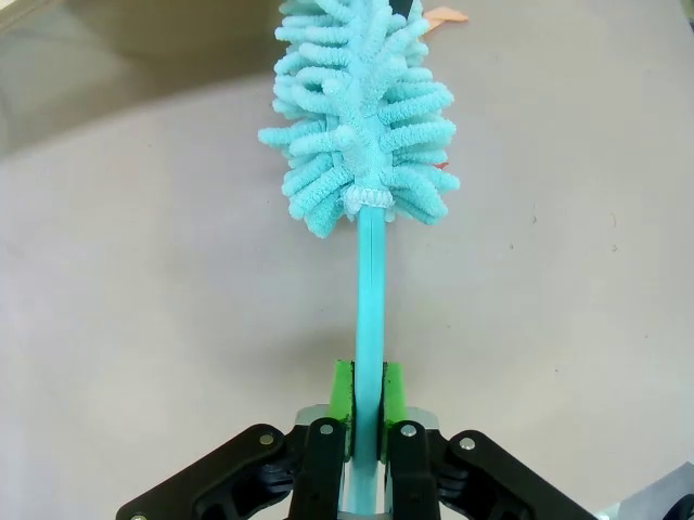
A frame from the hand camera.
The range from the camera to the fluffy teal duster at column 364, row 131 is 0.13 meters.
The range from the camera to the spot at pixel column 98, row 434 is 0.25 meters.
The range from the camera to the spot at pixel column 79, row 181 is 0.24 meters.
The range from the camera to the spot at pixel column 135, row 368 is 0.25 meters.
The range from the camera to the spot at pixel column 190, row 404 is 0.25 meters.
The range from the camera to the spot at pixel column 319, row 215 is 0.14 meters.
